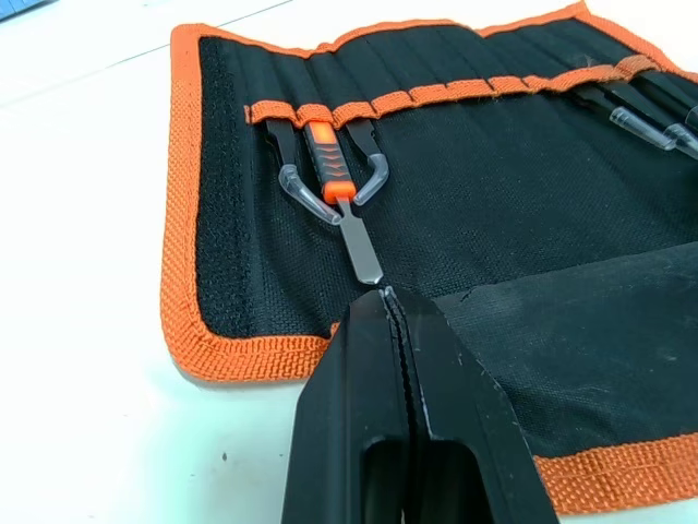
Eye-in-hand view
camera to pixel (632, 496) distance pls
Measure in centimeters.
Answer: It's roughly 8.3 cm from the lens.
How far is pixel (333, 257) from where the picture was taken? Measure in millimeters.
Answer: Around 124 mm.
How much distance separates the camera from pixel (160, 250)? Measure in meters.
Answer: Pixel (160, 250) sits about 0.130 m away.
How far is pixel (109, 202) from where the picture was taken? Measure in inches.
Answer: The camera is 5.8 in from pixel (109, 202).
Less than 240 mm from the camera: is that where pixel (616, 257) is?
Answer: yes
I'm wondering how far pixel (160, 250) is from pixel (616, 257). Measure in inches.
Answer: Estimated: 5.2 in.
